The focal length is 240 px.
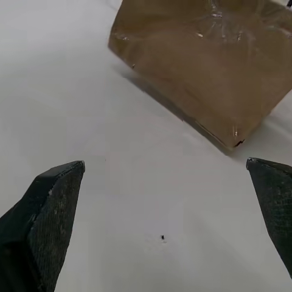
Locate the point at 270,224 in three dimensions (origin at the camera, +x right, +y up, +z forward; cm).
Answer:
(4.5, -2.8, 8.7)

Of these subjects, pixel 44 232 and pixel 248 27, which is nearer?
pixel 44 232

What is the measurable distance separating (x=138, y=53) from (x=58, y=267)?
0.26 m

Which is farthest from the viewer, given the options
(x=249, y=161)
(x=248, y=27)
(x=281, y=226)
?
(x=248, y=27)

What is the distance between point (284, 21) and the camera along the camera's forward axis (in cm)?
21.6

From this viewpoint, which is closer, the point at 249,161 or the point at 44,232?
the point at 44,232

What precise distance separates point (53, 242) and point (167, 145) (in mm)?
194

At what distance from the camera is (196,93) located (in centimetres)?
26.0

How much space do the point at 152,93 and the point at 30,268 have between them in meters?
0.26

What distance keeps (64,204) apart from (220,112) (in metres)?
0.21

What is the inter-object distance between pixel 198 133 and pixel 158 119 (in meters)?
0.05

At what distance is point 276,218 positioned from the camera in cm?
8.4

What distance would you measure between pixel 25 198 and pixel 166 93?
23.6cm

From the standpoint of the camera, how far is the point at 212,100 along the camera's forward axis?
0.25m

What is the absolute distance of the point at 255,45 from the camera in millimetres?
232

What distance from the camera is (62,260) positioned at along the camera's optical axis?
7.8cm

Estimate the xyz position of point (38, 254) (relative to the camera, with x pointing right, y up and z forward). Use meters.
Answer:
(-0.028, -0.029, 0.062)

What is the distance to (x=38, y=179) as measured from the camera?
0.08 metres

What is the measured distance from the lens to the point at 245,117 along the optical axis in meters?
0.24

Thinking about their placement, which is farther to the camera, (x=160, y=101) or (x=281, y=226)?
(x=160, y=101)

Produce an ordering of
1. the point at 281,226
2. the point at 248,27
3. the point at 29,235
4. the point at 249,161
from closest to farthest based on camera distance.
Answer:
1. the point at 29,235
2. the point at 281,226
3. the point at 249,161
4. the point at 248,27

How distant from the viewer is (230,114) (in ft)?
0.81

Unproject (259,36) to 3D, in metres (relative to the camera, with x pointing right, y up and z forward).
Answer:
(0.108, 0.105, 0.228)
